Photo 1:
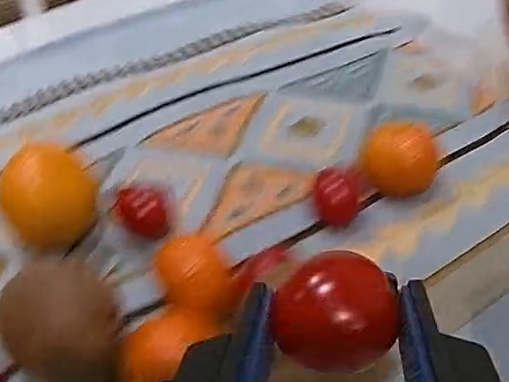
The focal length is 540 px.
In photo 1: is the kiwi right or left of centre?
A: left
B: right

A

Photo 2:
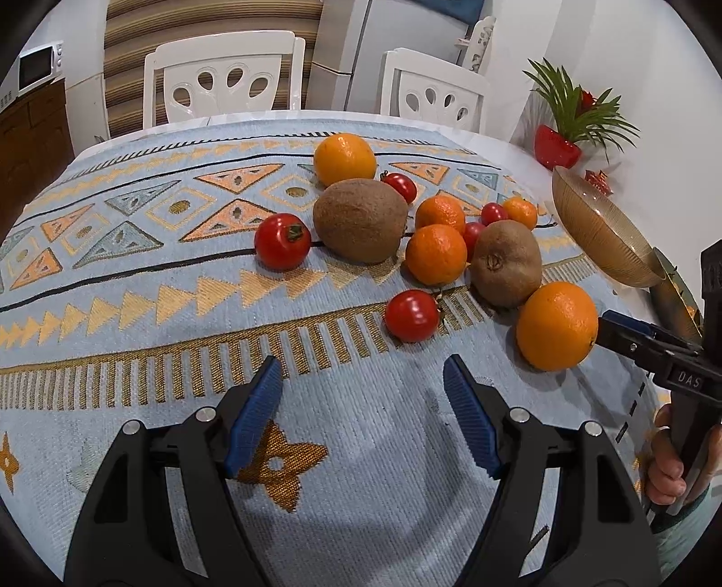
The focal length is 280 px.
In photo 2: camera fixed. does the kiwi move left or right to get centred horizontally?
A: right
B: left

B

